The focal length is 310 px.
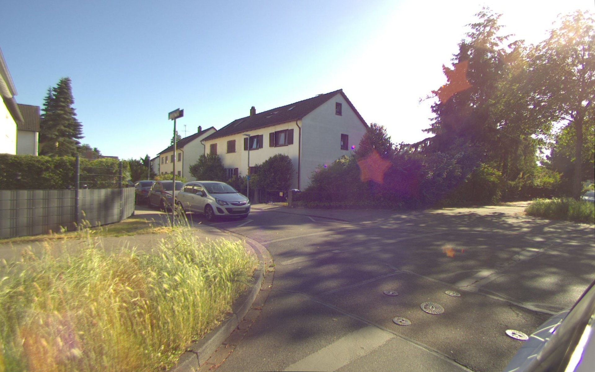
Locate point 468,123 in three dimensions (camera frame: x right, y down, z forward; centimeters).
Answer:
(1426, -462, 2512)

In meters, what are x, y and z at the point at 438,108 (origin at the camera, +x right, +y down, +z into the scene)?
(13.03, -6.33, 27.60)

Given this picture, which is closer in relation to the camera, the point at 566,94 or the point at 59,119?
the point at 566,94

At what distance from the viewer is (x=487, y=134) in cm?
2595

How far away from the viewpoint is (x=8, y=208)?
6789mm

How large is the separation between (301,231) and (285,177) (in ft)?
45.4

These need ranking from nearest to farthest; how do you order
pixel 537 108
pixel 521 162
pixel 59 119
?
pixel 537 108, pixel 521 162, pixel 59 119

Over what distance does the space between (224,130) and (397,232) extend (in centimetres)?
2876

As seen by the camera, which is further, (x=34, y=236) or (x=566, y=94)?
(x=566, y=94)

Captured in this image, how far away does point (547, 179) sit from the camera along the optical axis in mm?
35027

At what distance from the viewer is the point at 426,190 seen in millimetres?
17339

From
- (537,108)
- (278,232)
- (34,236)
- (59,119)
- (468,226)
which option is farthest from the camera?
(59,119)

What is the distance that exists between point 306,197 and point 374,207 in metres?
3.81

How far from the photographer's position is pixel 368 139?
1728cm

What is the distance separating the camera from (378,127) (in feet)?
57.5

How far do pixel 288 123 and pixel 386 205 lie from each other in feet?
37.8

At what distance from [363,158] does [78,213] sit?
42.4ft

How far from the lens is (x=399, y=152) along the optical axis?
716 inches

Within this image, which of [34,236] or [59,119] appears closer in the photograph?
[34,236]

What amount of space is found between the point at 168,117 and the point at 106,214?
10.9 feet

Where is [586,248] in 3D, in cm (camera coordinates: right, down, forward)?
(696, 152, 731)

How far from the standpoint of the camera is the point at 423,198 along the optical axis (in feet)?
58.3

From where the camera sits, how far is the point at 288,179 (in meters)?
22.8
